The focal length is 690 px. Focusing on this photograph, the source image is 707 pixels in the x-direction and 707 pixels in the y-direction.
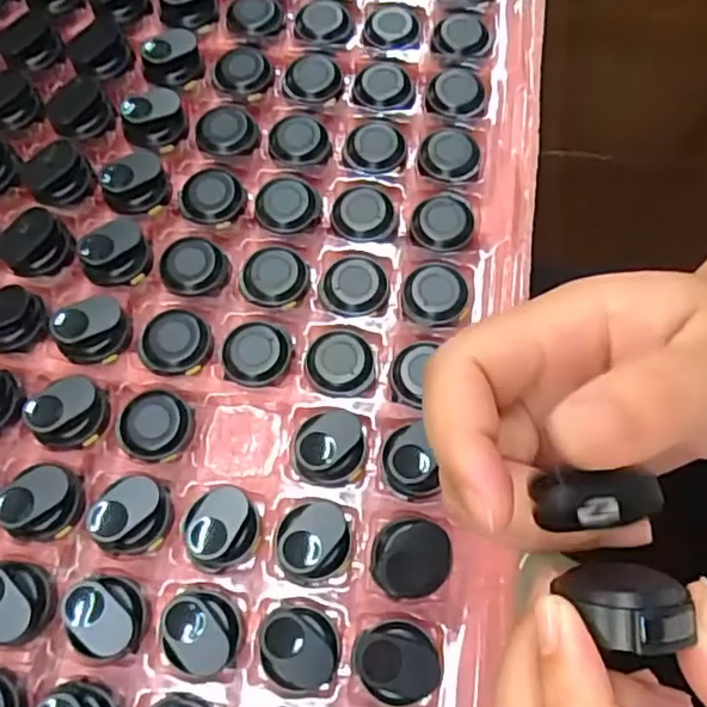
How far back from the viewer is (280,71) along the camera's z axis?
353 millimetres

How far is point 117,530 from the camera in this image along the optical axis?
0.848 feet

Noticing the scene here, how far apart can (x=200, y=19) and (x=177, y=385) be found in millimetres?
201

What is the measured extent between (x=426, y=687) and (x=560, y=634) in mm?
112

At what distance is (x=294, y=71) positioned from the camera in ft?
1.152

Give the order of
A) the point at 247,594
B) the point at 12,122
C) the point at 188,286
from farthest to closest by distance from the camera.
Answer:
the point at 12,122, the point at 188,286, the point at 247,594

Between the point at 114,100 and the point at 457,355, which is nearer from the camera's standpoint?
the point at 457,355

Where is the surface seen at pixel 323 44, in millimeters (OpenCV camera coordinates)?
(-16, -159, 358)

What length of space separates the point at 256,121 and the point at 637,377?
9.88 inches

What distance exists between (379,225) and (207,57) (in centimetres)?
14.1

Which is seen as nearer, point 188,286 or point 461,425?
point 461,425

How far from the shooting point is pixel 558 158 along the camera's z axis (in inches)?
28.69

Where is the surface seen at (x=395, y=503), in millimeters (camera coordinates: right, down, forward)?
(17, 59, 271)

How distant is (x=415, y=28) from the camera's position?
1.185 ft

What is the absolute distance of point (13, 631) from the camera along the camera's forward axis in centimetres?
24.9

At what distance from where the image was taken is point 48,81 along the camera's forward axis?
0.352 m

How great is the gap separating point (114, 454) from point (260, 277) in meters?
0.097

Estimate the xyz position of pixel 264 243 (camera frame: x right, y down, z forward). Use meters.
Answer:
(-0.041, -0.050, 0.317)

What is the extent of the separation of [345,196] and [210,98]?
9.0 cm

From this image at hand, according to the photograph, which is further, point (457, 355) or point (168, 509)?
point (168, 509)

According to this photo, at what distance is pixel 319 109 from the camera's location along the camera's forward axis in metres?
0.344

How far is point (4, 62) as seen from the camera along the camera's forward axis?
34.7 cm

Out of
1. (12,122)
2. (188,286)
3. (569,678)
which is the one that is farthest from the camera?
(12,122)
